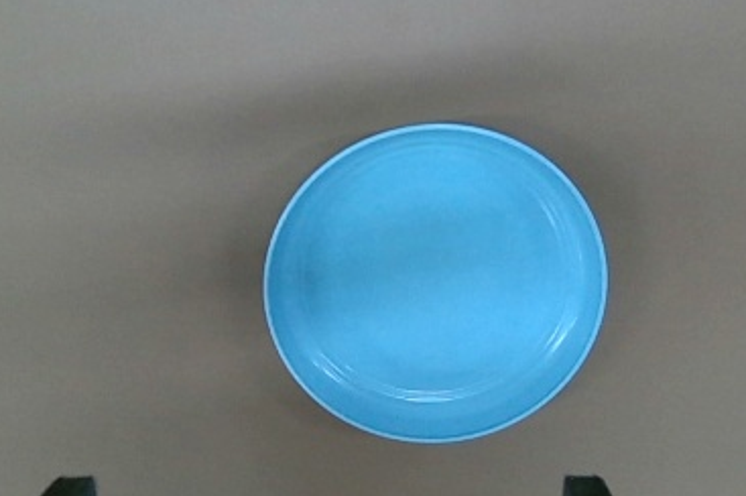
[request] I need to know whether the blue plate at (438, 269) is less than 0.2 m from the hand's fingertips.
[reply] no
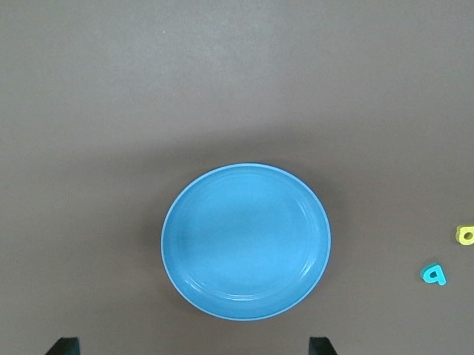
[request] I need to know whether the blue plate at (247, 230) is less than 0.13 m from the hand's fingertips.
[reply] no
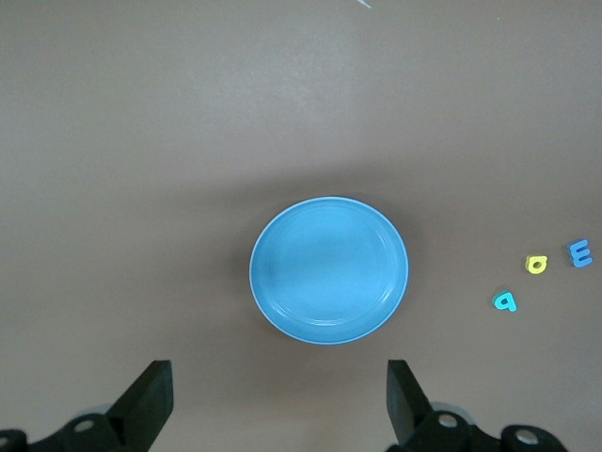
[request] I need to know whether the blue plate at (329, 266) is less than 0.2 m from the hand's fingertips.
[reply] no
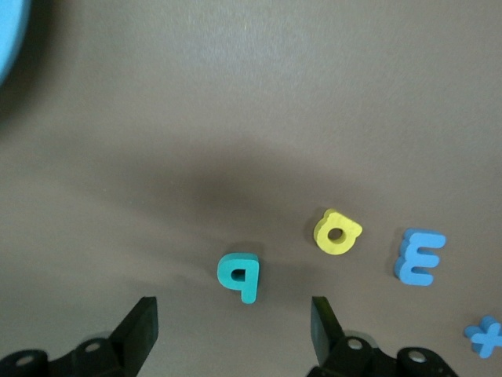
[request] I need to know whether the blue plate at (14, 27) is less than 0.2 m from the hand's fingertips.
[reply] yes
